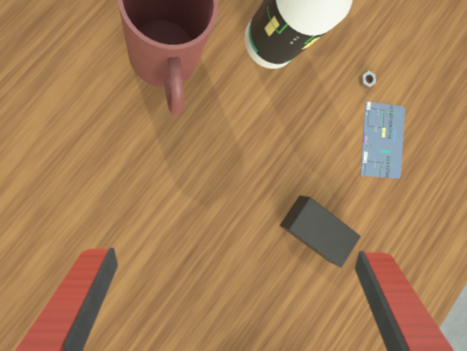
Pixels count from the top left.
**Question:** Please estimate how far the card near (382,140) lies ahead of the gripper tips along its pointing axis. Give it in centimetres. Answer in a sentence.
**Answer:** In the pointing direction, the distance still to close between the jaws and the card near (382,140) is 29.6 centimetres.

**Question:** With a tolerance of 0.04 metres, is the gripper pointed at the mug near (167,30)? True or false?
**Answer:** False.

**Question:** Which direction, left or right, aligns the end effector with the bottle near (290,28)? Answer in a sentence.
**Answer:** Horizontally, the bottle near (290,28) is offset from the gripper to the right.

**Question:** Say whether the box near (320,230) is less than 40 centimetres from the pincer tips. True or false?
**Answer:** True.

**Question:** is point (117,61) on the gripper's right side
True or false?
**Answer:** False.

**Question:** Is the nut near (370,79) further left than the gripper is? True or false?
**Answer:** False.

